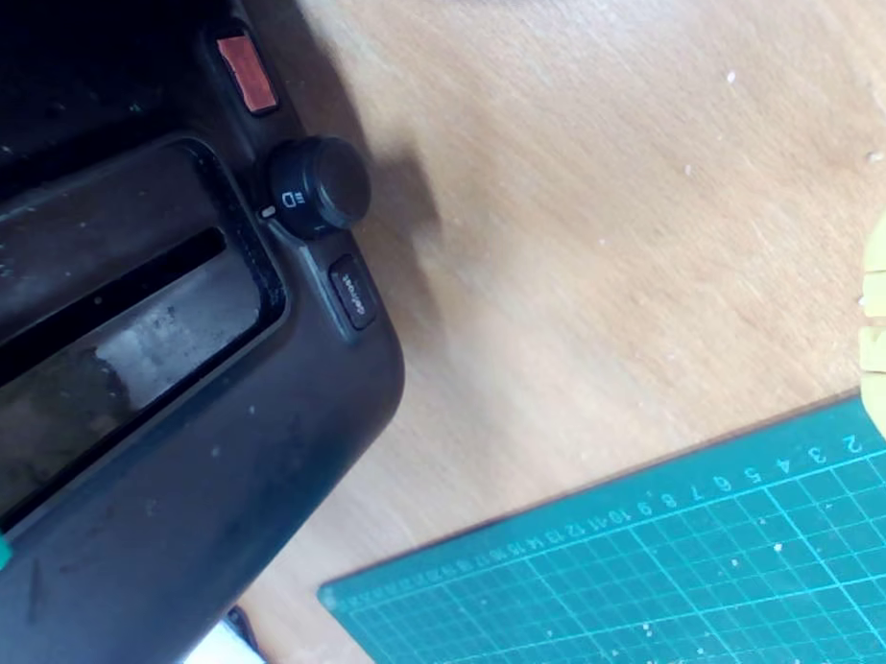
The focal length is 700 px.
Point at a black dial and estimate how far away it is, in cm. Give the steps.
Location: (317, 166)
Opposite edges: (268, 181), (369, 195)
Size in the image = √((369 − 268)² + (195 − 181)²) = 102 px
Physical size ≈ 4.3 cm
Distance = focal length × physical size / size in the image = 700 × 4.3 / 102 = 29.5 cm
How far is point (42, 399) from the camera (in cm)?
21.8
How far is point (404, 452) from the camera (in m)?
0.454
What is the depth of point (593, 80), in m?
0.308
